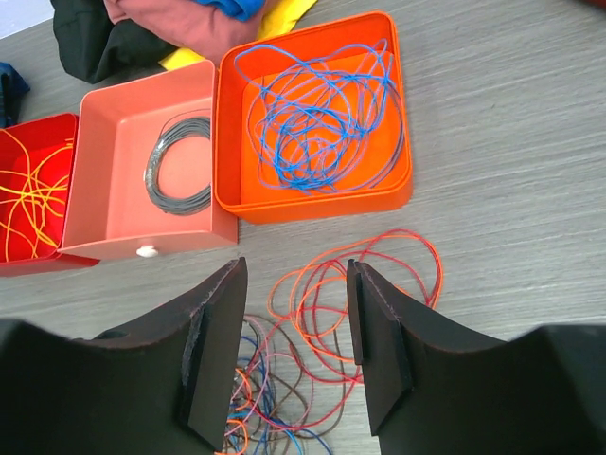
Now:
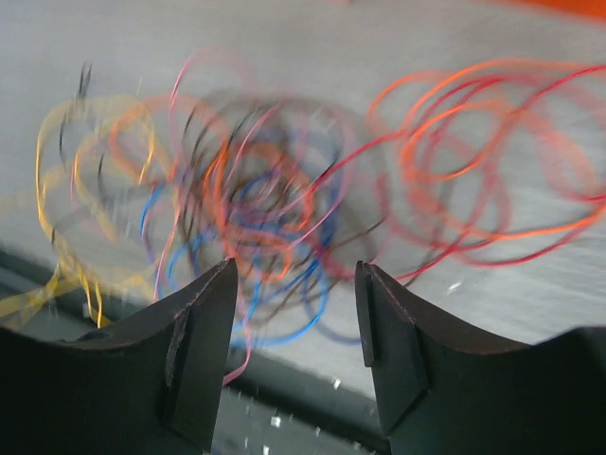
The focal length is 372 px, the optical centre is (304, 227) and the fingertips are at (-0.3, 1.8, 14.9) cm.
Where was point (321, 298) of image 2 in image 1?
out of view
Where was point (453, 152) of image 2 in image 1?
[327, 313]
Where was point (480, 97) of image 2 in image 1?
[330, 273]
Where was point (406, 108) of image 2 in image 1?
[288, 296]
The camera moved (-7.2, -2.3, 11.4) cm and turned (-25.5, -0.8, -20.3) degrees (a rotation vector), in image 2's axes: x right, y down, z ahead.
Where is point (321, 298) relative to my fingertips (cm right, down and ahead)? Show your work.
Match in image 1: out of view, so can't triangulate
Estimated depth ≈ 27.3 cm
Right of the camera = (x - centre x) × depth / focal length = (321 - 304) × 27.3 / 372 = 1.2 cm
Down from the camera = (y - centre y) × depth / focal length = (298 - 227) × 27.3 / 372 = 5.2 cm
Offset = (right, down, depth) - fingertips = (1.2, 5.2, 27.3) - (-0.3, 1.8, 14.9) = (1.5, 3.4, 12.4) cm
Between the fingers? no
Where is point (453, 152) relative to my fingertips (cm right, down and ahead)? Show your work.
Match in image 1: (327, 313)
Lens distortion: small
Without the rotation = (327, 313) rotated by (25.5, 0.8, 20.3) degrees = (330, 152)
Shift in x = 330 - 453 = -123 px
Pixels from centre = 330 - 304 = 26 px
Depth = (focal length × move right - pixels from centre × move ahead) / shift = (372 × (-7.2) - 26 × 11.4) / (-123) = (-2678.4 - 296.4) / (-123) = -2974.8 / (-123) = 24.2 cm
Right of the camera = (x - centre x) × depth / focal length = (453 - 304) × 24.2 / 372 = 9.7 cm
Down from the camera = (y - centre y) × depth / focal length = (152 - 227) × 24.2 / 372 = -4.9 cm
Offset = (right, down, depth) - fingertips = (9.7, -4.9, 24.2) - (-0.3, 1.8, 14.9) = (10.0, -6.7, 9.3) cm
Between the fingers? no
